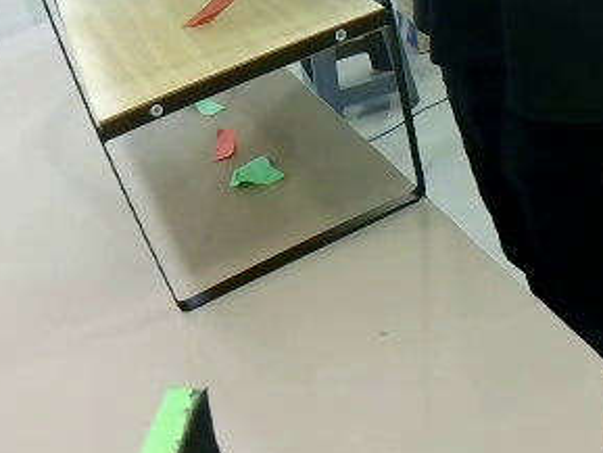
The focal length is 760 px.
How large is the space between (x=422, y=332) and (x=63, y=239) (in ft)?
1.134

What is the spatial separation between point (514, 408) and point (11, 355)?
0.370m

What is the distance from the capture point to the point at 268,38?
1.589ft

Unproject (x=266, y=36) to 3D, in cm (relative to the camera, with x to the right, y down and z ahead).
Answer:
(-2.5, -12.5, 48.5)

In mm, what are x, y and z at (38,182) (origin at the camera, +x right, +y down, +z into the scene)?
(-272, -42, 744)

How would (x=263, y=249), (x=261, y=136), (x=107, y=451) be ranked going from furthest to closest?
(x=261, y=136)
(x=263, y=249)
(x=107, y=451)

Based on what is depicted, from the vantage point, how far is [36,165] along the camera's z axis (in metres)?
0.769

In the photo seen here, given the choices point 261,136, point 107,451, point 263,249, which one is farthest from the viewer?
point 261,136

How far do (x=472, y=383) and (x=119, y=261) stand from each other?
1.025ft

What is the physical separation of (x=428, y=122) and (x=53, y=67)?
5.087 ft

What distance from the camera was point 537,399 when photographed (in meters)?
0.411

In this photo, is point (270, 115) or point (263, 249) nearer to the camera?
point (263, 249)

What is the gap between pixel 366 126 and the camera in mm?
2372

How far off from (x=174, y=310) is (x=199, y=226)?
0.317 ft

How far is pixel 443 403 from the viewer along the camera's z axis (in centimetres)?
42.6

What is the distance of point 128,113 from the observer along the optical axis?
45.1 cm

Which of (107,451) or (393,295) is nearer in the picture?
(107,451)

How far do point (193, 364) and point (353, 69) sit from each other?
2151 mm

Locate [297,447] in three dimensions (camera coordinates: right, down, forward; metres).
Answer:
(-0.004, 0.130, 0.429)

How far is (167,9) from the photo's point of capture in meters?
0.571

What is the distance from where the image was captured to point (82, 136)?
79.6 cm

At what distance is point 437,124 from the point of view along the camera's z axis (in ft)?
7.572
